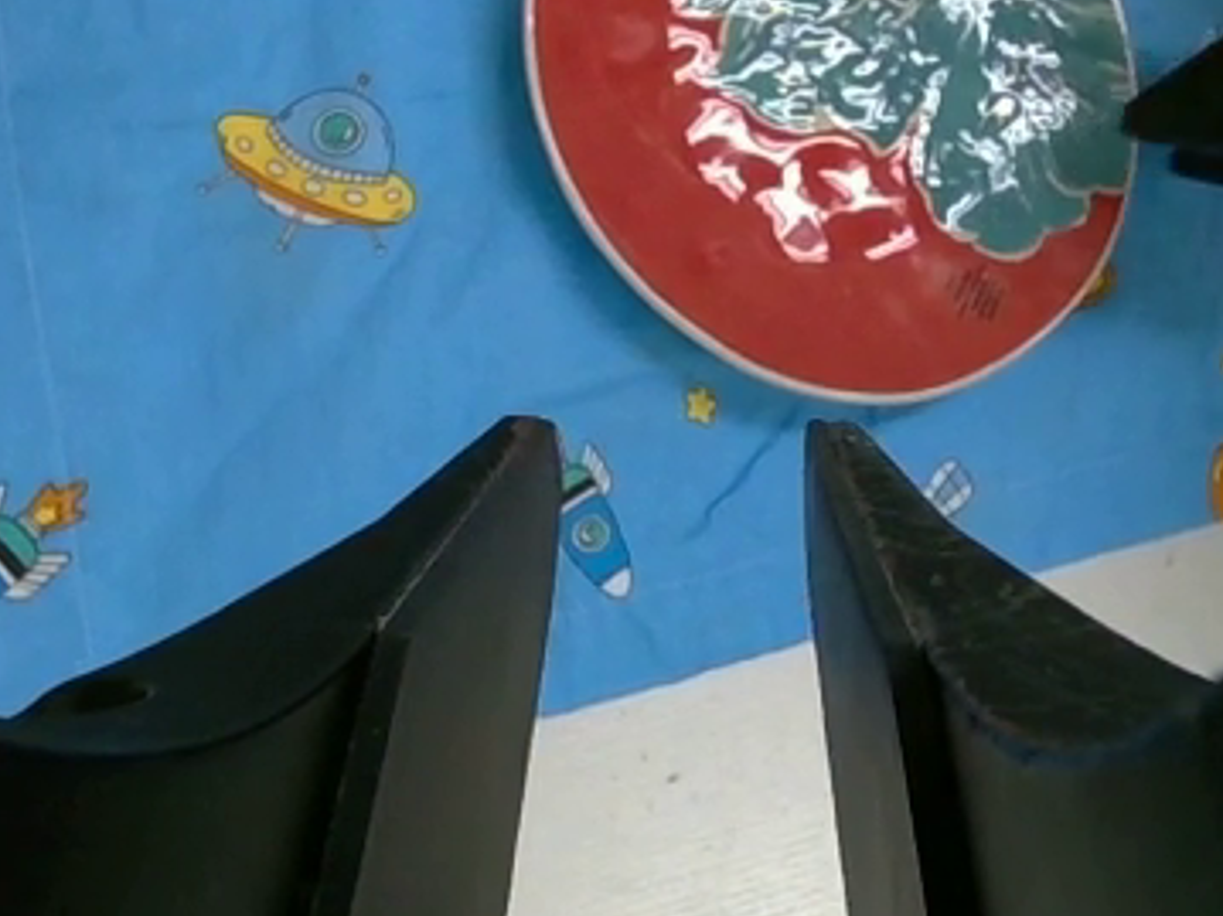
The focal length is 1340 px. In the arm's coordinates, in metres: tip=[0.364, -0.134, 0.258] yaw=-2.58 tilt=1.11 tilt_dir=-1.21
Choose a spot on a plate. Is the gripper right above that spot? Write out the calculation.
Plate: at (826, 69)
Going straight down, the gripper lands at: (385, 509)
Error right in the picture: about 0.132 m
Error up in the picture: about 0.141 m
Picture right, in the arm's axes = (cos(yaw), sin(yaw)) = (cos(-2.58), sin(-2.58)) = (-0.846, -0.533)
Picture up, in the arm's axes = (-sin(yaw), cos(yaw)) = (0.533, -0.846)
Move = error right * picture right + error up * picture up = 0.132 * (-0.846, -0.533) + 0.141 * (0.533, -0.846) = (-0.037, -0.190) m
Target = tip + move = (0.364, -0.134) + (-0.037, -0.190) = (0.327, -0.324) m
Length of the move = sqrt((-0.037)^2 + (-0.190)^2) = 0.194 m
Lined up (within 0.02 m)? 0.194 >= 0.02, so no
